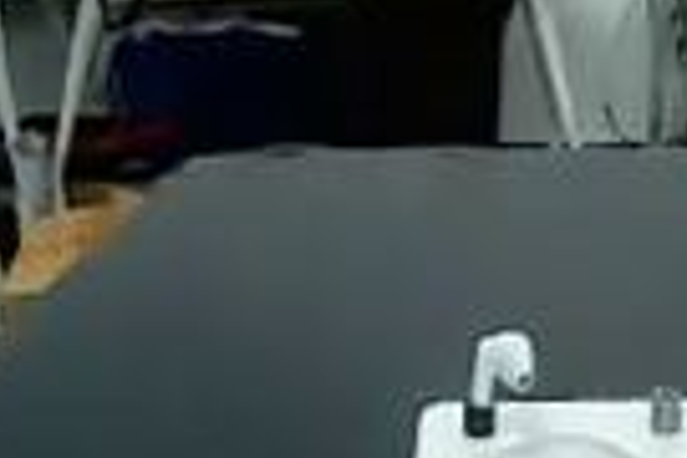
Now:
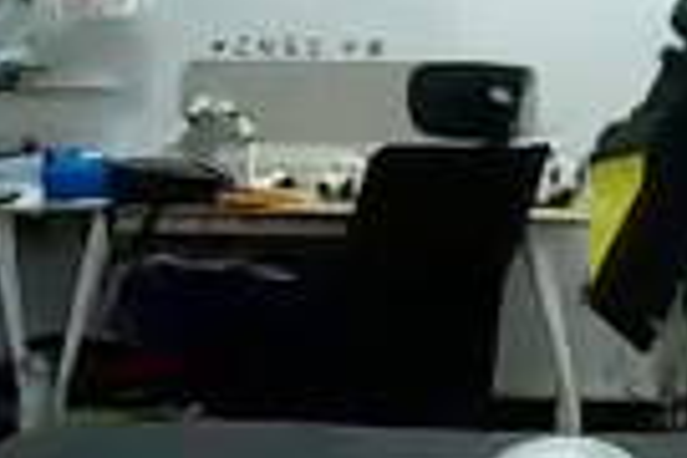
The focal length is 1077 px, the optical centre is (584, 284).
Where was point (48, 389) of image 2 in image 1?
[45, 168]
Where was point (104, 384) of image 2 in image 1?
[102, 159]
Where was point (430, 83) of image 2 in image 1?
out of view
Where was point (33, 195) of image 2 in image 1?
out of view
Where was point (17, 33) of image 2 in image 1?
out of view
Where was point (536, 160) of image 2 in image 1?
out of view
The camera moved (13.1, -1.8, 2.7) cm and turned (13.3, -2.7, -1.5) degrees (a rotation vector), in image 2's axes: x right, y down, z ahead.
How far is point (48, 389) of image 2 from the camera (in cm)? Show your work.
In image 1: (45, 168)
Lens distortion: too large to triangulate
Depth by eye ≈ 258.7 cm
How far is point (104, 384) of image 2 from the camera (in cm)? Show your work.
In image 1: (102, 159)
Lens distortion: too large to triangulate
Depth by eye ≈ 260.9 cm
